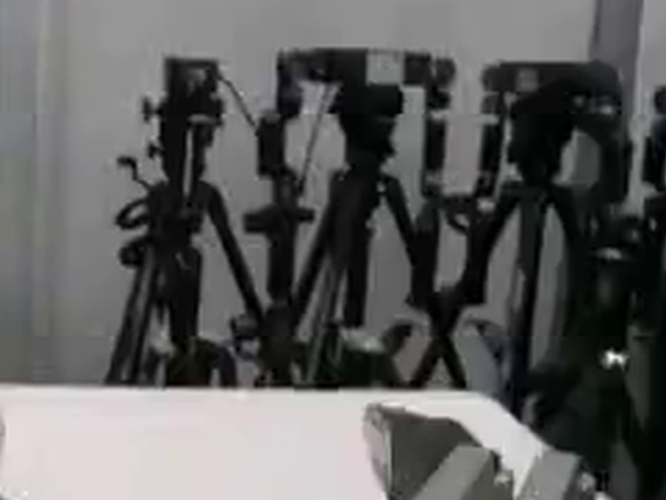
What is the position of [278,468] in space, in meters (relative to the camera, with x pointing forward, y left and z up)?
(0.629, 0.039, -0.148)

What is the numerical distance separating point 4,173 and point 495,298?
851 mm

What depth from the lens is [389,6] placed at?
70.27 inches

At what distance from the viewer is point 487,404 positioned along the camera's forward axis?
2.623 ft

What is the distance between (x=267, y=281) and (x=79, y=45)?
0.63 m

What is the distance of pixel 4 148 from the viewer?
1465mm

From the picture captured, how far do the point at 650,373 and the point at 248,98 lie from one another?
2.718 feet

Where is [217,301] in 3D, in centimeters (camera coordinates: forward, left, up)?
(155.8, 19.9, -8.7)

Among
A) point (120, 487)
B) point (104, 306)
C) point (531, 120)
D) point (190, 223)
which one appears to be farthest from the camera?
point (104, 306)

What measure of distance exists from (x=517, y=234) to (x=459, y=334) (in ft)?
0.62

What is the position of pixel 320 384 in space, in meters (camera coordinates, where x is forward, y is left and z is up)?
(1.340, 0.023, -0.193)

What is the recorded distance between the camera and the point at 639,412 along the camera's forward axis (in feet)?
4.88

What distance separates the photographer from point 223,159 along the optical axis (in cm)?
170.9

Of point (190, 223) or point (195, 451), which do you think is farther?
point (190, 223)

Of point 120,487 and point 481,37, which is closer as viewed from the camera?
point 120,487

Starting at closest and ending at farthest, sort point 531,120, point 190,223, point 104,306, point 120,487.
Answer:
point 120,487 < point 190,223 < point 531,120 < point 104,306

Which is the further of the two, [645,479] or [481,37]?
[481,37]

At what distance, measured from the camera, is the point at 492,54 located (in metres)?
1.86

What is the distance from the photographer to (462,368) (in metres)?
1.48

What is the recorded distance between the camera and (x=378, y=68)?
1.36 m

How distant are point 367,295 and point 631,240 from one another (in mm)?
398

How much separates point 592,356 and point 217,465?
0.86m

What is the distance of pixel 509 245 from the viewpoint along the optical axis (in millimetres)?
1584
